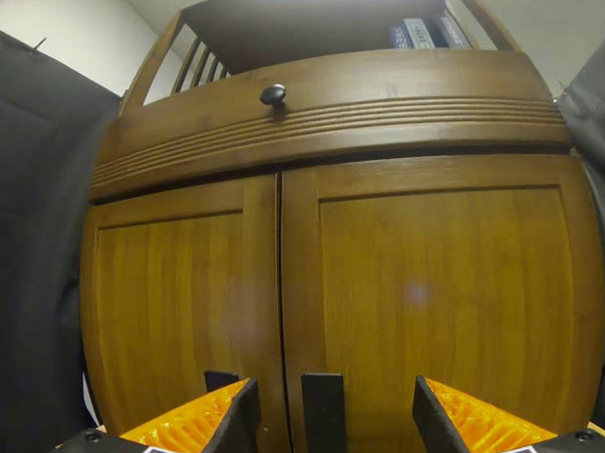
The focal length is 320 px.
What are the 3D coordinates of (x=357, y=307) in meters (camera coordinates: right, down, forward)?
(0.041, 0.069, 0.222)

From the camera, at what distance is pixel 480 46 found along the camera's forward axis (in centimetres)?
35.8

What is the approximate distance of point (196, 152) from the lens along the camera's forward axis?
0.300 metres

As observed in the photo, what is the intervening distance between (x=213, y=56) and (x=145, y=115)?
489mm

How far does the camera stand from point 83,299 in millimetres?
304

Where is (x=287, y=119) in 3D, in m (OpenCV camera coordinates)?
(-0.016, -0.115, 0.281)

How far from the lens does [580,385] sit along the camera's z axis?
14.6cm

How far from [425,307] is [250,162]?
20.4 centimetres

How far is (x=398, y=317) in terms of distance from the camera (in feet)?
0.693

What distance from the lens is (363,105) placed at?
0.264m

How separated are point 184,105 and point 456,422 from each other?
1.341 feet

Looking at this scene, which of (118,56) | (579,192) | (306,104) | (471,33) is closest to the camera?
(579,192)

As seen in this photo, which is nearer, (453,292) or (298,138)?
(453,292)

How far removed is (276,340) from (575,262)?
253 mm

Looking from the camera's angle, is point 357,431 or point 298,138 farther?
point 298,138

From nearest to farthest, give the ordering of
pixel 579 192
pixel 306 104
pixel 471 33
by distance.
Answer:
pixel 579 192 → pixel 306 104 → pixel 471 33

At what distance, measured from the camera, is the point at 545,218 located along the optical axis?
0.630 ft

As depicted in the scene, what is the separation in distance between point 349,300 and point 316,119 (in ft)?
0.599

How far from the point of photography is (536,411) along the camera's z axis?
0.155 meters

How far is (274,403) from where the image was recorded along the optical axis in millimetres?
217

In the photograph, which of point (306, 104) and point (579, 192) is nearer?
point (579, 192)

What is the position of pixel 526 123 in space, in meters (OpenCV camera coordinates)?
(0.196, -0.112, 0.214)

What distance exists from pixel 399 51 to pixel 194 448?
39.1cm
